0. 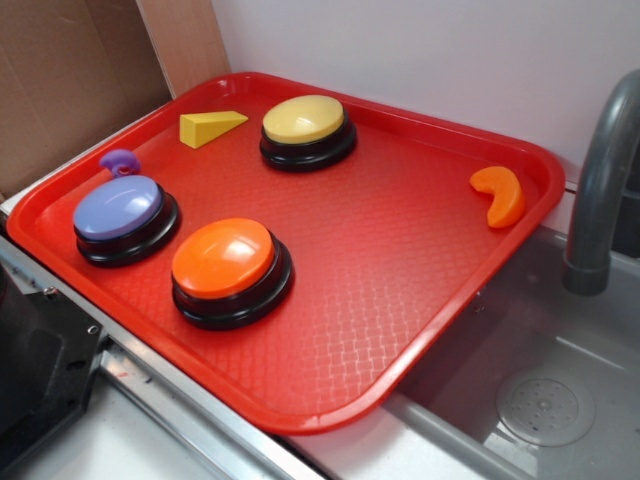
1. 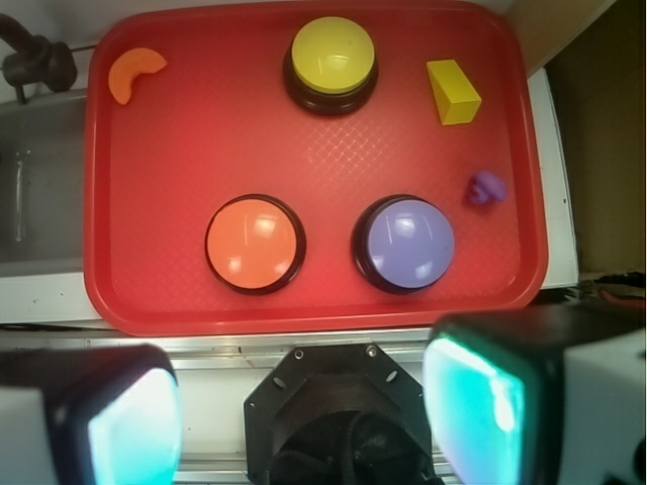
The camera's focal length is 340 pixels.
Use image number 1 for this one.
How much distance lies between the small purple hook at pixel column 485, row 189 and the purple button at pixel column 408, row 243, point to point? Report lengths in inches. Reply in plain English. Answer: Straight line: 3.6 in.
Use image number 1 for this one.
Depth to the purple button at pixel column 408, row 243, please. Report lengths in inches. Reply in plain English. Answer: Approximately 10.8 in.
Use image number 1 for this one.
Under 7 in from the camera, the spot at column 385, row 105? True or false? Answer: False.
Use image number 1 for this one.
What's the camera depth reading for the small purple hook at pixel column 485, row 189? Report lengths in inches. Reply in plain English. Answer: That's 11.5 in.
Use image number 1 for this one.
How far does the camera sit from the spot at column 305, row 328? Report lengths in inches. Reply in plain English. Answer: I'd estimate 11.8 in.
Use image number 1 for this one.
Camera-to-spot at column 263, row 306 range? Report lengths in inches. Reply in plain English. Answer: It's roughly 12.1 in from the lens.
